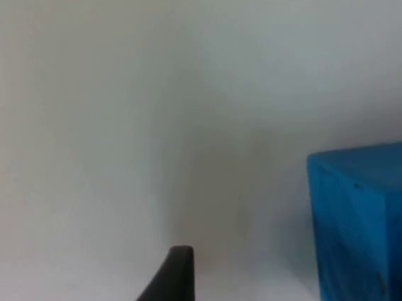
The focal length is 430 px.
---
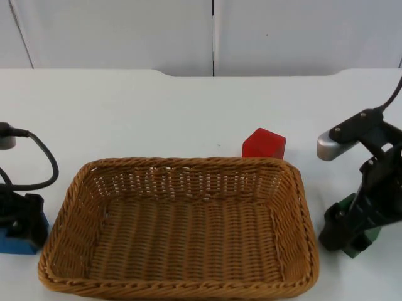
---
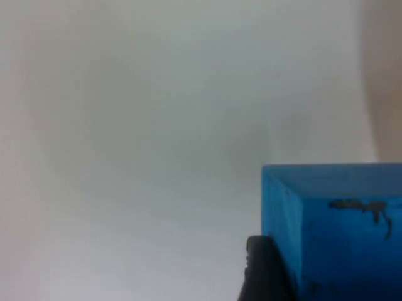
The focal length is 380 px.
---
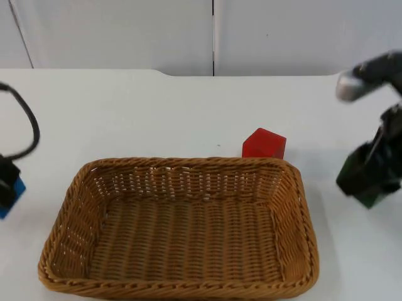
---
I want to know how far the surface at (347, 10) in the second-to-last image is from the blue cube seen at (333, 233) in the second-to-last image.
159 mm
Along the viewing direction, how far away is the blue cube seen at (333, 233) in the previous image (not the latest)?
80 mm
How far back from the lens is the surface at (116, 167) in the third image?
207 mm
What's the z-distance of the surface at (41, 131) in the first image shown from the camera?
133 mm
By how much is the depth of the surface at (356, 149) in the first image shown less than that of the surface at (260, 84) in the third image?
72 mm
